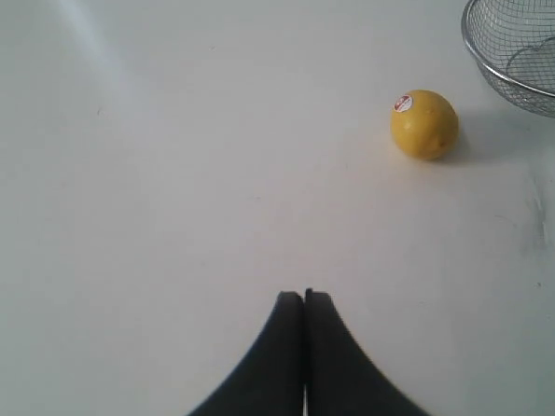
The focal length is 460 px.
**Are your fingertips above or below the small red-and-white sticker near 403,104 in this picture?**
below

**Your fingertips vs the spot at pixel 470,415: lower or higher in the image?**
higher

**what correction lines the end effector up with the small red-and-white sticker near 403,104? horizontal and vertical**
right: 9.0 cm and up: 1.2 cm

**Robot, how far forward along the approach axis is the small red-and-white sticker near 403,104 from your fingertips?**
30.2 cm

